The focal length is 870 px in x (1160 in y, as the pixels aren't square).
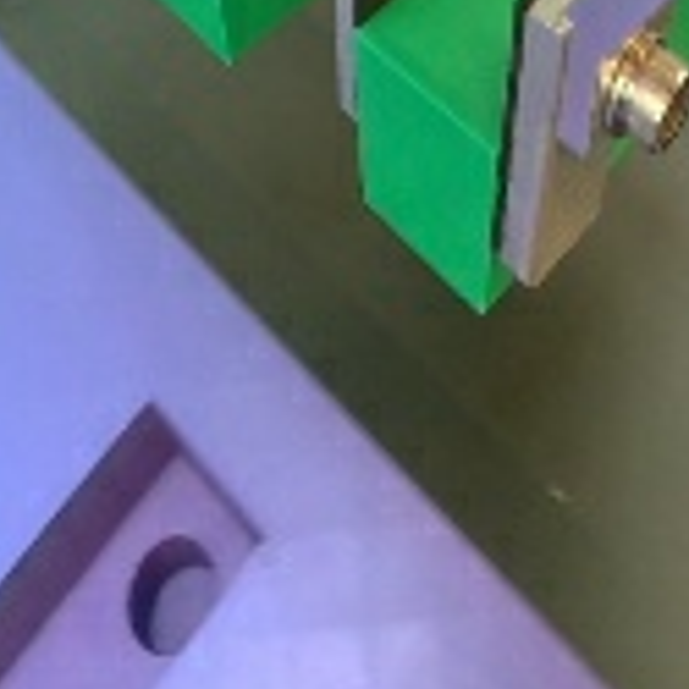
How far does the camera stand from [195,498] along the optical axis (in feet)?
0.617

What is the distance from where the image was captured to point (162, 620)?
189 mm

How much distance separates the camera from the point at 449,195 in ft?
0.490

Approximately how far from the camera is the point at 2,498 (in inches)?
6.75

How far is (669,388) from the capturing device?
8.58 inches

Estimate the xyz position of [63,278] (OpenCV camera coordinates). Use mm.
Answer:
(-60, -11, 189)

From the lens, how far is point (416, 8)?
5.93 inches

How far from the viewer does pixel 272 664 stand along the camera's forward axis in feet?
0.498

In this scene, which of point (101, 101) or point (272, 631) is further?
point (101, 101)

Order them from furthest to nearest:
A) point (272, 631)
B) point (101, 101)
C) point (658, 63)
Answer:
point (101, 101) → point (272, 631) → point (658, 63)

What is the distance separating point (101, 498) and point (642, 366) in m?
0.135

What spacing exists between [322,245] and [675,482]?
10.8 cm

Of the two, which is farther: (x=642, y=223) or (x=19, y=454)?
(x=642, y=223)

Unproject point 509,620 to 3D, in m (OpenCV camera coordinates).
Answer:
(0.029, 0.036, 0.148)

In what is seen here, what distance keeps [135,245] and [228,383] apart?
3.5 cm

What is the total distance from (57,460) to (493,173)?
0.095 meters

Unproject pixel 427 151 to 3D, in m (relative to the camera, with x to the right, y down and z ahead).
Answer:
(0.014, -0.025, 0.148)

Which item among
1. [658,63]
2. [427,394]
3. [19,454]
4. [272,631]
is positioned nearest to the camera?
[658,63]

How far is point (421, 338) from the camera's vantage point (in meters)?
0.233

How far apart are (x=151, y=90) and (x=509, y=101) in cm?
17.6

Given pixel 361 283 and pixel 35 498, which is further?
pixel 361 283

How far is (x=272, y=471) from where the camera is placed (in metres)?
0.165

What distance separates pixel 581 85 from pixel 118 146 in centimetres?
19.0
